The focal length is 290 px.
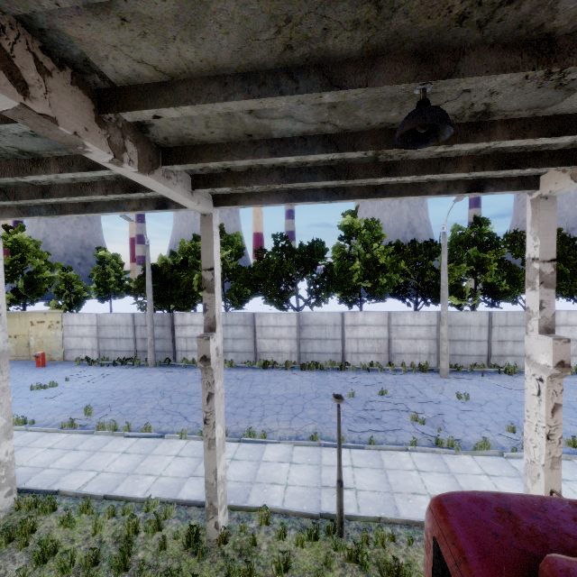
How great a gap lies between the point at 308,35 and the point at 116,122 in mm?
2344

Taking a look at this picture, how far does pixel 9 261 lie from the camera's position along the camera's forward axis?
84.8 ft

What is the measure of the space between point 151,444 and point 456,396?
13725 millimetres

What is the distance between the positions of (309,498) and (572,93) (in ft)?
31.9

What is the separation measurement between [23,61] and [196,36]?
147 centimetres

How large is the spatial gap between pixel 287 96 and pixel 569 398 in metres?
19.0

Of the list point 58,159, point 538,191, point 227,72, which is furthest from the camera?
point 538,191

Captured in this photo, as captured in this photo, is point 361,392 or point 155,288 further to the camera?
point 155,288

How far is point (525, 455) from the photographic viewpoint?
6.21 meters

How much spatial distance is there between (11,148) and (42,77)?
9.13 feet

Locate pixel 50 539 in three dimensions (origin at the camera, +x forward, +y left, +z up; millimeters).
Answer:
(6500, 5373, -5657)

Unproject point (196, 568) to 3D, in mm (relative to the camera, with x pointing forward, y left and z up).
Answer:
(6113, 1958, -5932)

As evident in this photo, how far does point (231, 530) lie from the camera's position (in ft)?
23.0

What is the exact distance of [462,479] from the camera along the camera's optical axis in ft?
28.2

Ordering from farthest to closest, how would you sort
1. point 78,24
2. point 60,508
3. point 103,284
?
point 103,284
point 60,508
point 78,24

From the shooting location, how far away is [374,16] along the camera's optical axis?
95.9 inches

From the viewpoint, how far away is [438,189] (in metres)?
5.89

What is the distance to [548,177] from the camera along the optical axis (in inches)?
214

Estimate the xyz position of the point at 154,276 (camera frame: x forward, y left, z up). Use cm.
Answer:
(2262, 1050, 95)

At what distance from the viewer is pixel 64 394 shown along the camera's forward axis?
619 inches

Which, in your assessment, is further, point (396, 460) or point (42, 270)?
point (42, 270)

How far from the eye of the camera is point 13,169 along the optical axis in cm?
482

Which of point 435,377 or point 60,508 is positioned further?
point 435,377
